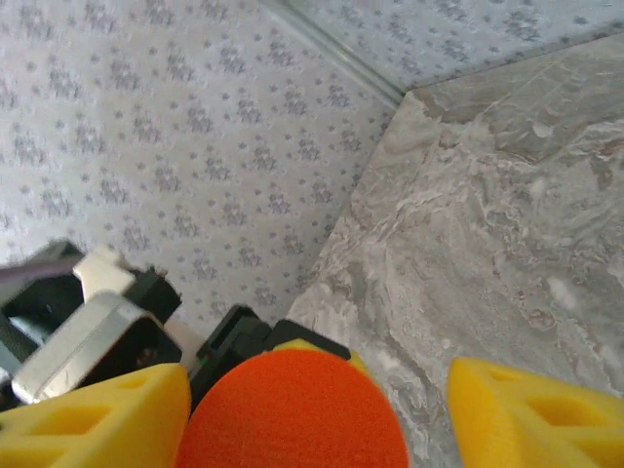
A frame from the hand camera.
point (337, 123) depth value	73.0 centimeters.
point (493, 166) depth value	42.1 centimeters.
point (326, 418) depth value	8.3 centimeters.
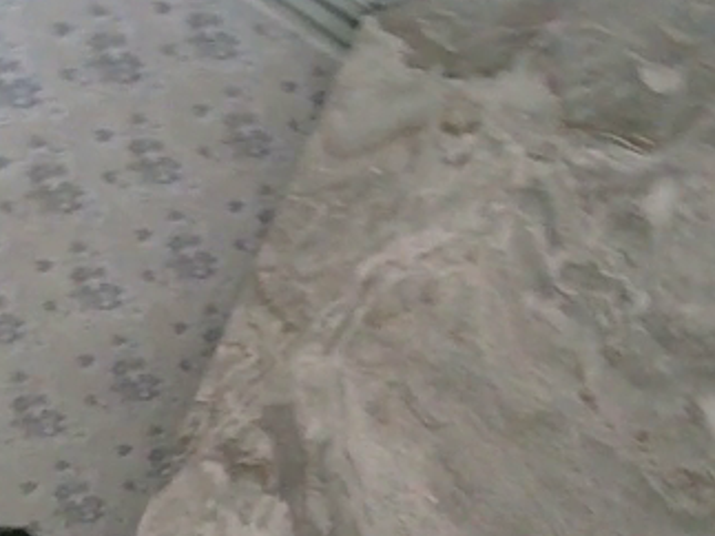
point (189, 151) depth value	73.0 centimeters.
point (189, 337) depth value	74.0 centimeters.
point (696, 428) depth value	33.1 centimeters.
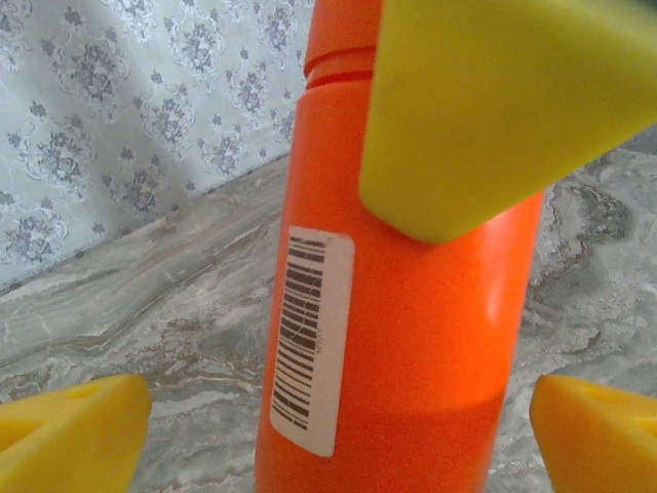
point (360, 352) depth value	6.8 centimeters.
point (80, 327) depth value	34.1 centimeters.
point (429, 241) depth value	6.3 centimeters.
